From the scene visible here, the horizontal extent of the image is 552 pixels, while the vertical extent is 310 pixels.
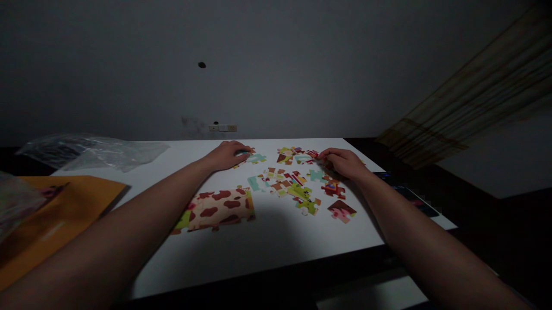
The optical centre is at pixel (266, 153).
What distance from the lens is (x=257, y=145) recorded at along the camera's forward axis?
488mm

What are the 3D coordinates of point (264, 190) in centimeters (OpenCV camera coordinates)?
(-0.6, 12.1, 32.9)

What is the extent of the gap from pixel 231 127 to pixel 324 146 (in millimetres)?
1014

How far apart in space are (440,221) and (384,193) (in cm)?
16.9

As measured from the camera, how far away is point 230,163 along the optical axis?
0.366 m

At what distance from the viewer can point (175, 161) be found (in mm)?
386

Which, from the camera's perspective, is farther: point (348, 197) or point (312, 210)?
point (348, 197)

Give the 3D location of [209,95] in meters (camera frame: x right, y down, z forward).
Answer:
(-0.577, -0.749, 1.318)

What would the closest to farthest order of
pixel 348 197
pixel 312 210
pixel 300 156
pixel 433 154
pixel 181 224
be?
1. pixel 181 224
2. pixel 312 210
3. pixel 348 197
4. pixel 300 156
5. pixel 433 154

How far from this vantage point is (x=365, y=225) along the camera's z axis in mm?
279

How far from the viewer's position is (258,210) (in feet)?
0.931

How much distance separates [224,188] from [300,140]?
1.266 feet

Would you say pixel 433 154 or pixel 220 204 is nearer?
pixel 220 204

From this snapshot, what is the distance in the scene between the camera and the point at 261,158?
42.7 cm

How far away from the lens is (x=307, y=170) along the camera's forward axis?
0.400m

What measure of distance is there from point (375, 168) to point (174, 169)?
61.4 centimetres

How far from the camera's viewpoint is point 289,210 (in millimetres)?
290

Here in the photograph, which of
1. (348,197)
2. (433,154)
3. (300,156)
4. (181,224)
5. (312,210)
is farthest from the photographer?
(433,154)

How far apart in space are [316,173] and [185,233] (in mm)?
349

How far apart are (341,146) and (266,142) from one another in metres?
0.303

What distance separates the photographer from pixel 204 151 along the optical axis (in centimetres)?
44.0

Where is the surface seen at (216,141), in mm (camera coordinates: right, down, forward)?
(-191, -55, 495)
